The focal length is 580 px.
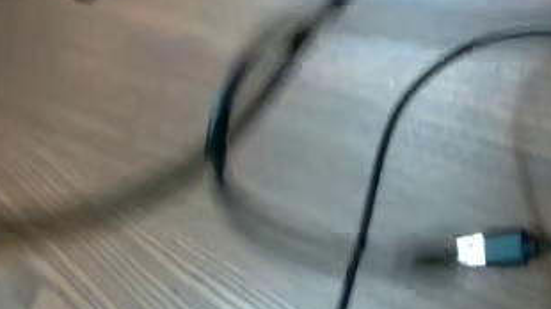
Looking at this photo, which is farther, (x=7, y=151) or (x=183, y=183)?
(x=7, y=151)

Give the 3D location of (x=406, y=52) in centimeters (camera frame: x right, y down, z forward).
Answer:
(6.2, -4.8, 27.5)

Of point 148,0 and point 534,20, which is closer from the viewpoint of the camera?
point 534,20

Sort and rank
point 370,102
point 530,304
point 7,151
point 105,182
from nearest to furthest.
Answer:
point 530,304, point 370,102, point 105,182, point 7,151

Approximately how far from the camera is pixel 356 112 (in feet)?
0.96

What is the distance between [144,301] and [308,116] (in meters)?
0.19

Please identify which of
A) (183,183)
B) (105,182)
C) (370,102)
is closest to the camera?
(370,102)

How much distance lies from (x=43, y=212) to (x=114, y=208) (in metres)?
0.11

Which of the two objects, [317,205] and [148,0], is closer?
[317,205]

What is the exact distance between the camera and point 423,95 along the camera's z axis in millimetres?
268

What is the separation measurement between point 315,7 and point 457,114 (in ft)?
0.33

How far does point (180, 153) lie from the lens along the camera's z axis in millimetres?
382

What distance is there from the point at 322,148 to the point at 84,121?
9.26 inches

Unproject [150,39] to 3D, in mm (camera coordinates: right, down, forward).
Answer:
(-86, -78, 409)

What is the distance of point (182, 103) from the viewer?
0.38m

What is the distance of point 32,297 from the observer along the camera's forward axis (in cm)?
51.1

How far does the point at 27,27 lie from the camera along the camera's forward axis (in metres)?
0.53

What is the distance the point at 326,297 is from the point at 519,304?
10.1cm

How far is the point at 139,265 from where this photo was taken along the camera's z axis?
0.41 m

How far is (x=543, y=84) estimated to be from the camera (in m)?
0.23

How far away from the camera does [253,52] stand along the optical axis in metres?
0.34

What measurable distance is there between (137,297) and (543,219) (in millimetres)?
283

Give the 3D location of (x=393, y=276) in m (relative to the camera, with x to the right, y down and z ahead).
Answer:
(0.057, 0.059, 0.272)
